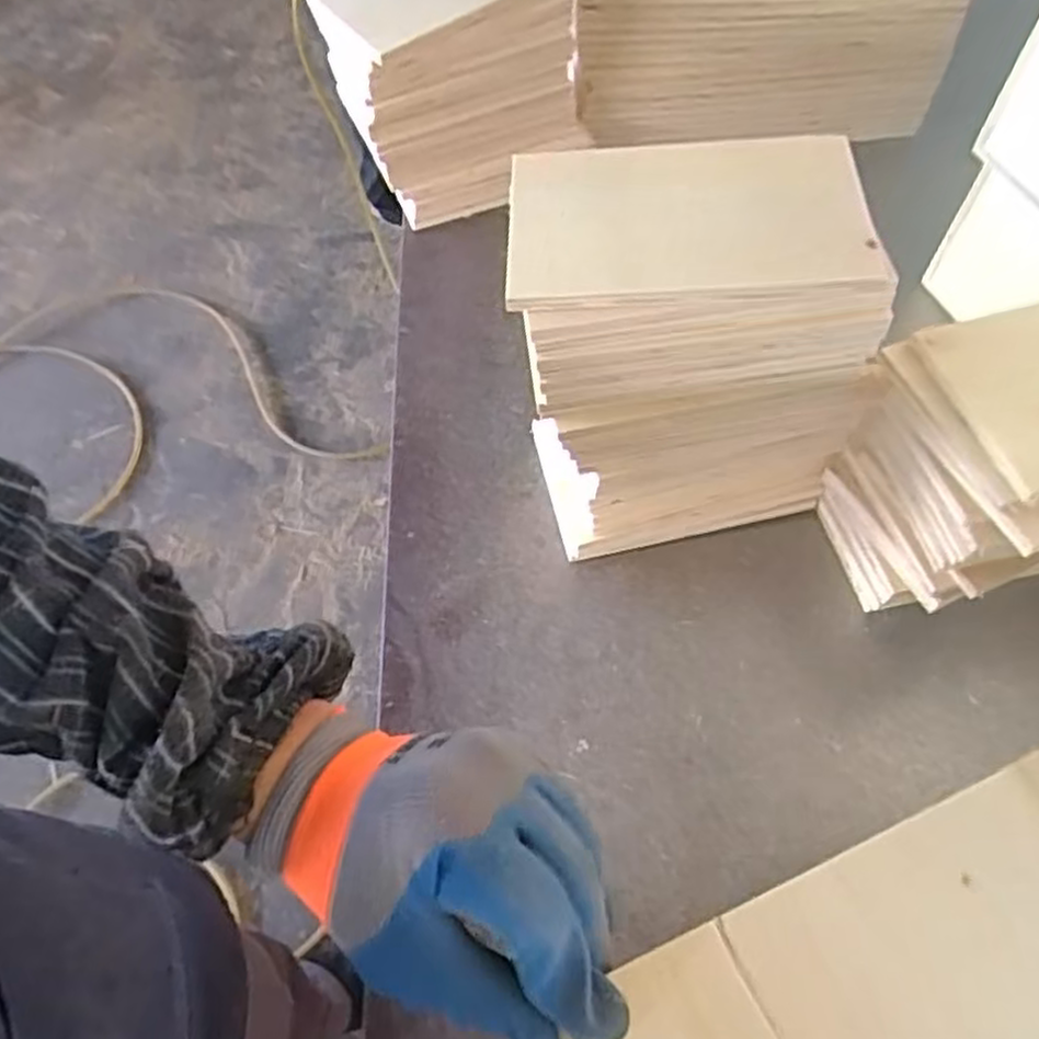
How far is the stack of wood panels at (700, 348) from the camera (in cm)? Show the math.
Edges: (700, 144), (700, 535)
True size ≈ 25.1 cm
Size in pixels = 535 - 144 = 391 px
Focal length ≈ 820 px
Distance = focal length × true size / size in pixels = 820 × 25.1 / 391 = 52.6 cm
